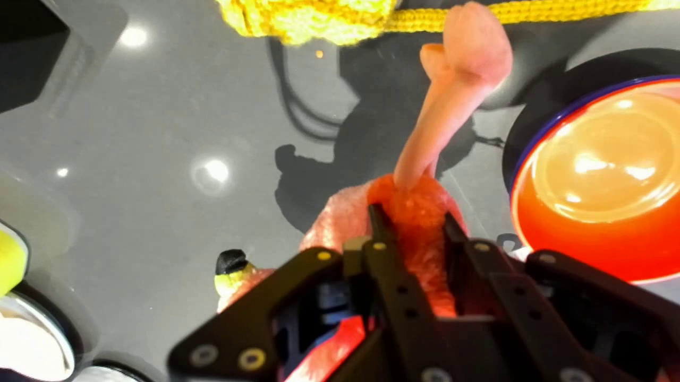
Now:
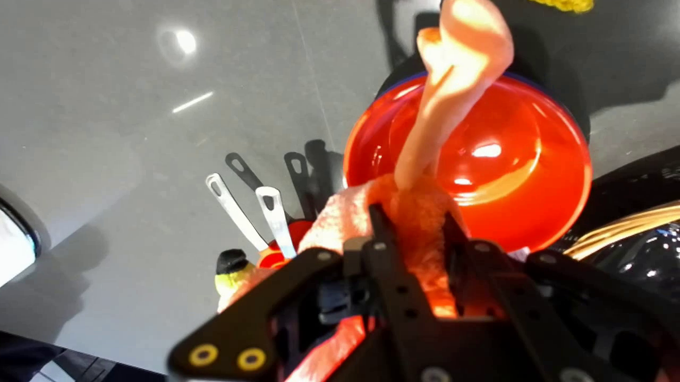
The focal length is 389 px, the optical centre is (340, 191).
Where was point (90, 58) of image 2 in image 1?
[213, 206]
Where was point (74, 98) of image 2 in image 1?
[200, 247]
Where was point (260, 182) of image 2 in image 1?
hidden
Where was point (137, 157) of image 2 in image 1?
hidden
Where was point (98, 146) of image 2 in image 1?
hidden
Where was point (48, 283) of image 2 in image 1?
out of view
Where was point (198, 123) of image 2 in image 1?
hidden
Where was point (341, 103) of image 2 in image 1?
[469, 165]
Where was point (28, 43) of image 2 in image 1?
[155, 212]
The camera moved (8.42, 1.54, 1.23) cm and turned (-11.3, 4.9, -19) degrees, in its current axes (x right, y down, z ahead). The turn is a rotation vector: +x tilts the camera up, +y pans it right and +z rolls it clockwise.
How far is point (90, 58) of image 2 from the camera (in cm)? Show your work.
Match in image 1: (213, 206)
Lens distortion: small
Without the rotation = (213, 206) rotated by (11.3, -4.9, 19) degrees = (187, 79)
Shift in x = 187 - 90 = 97 px
Pixels from centre = 187 - 340 = -153 px
Depth = (focal length * move right - pixels from centre * move ahead) / shift = (389 * 8.42 - (-153) * 1.23) / 97 = (3275.38 - (-188.19)) / 97 = 3463.57 / 97 = 35.7 cm
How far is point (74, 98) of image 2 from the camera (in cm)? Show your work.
Match in image 1: (200, 247)
Lens distortion: small
Without the rotation = (200, 247) rotated by (11.3, -4.9, 19) degrees = (163, 116)
Shift in x = 163 - 74 = 89 px
Pixels from centre = 163 - 340 = -177 px
Depth = (focal length * move right - pixels from centre * move ahead) / shift = (389 * 8.42 - (-177) * 1.23) / 89 = (3275.38 - (-217.71)) / 89 = 3493.09 / 89 = 39.2 cm
